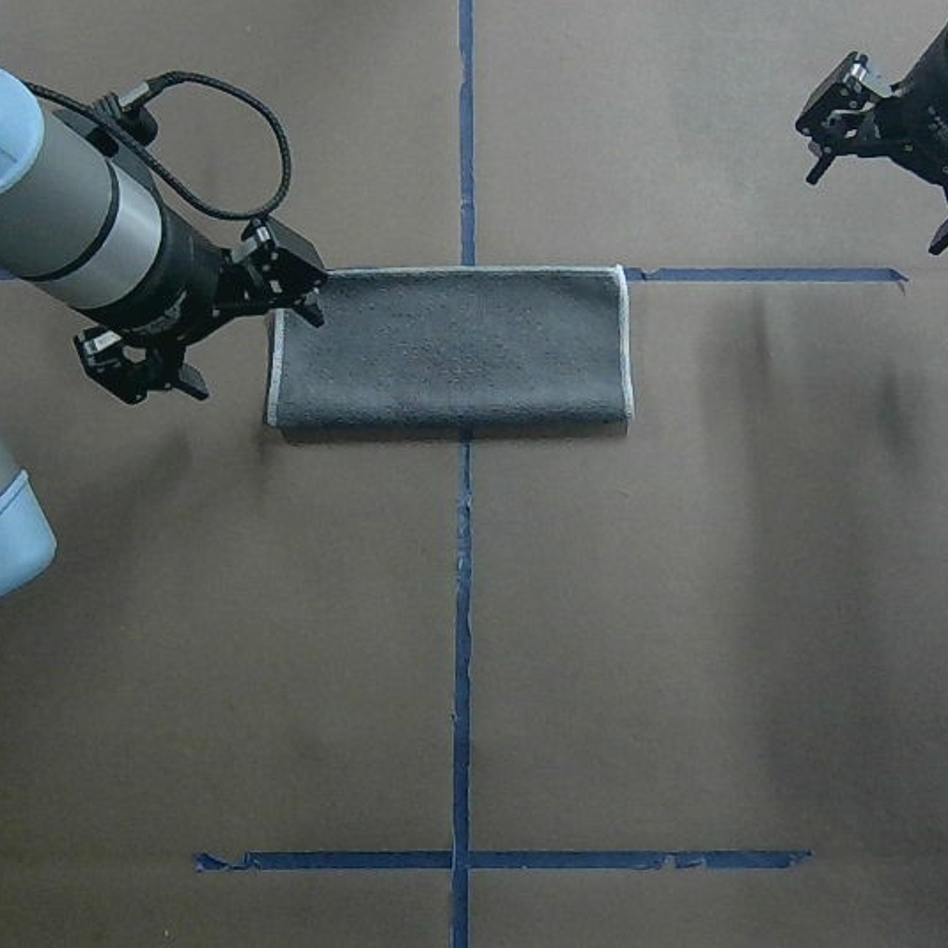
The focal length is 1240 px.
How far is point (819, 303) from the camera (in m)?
0.893
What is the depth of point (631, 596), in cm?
81.8
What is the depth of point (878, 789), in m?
0.772
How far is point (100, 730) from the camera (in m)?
0.786
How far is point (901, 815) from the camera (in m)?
0.766
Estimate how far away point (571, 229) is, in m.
0.908
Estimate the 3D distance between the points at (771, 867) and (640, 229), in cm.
44.5
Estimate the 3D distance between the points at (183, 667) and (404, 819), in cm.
17.2
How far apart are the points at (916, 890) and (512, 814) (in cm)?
24.9
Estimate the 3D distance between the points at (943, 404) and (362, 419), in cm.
40.4
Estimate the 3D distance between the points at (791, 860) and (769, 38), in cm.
61.1
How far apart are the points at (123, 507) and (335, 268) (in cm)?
22.2
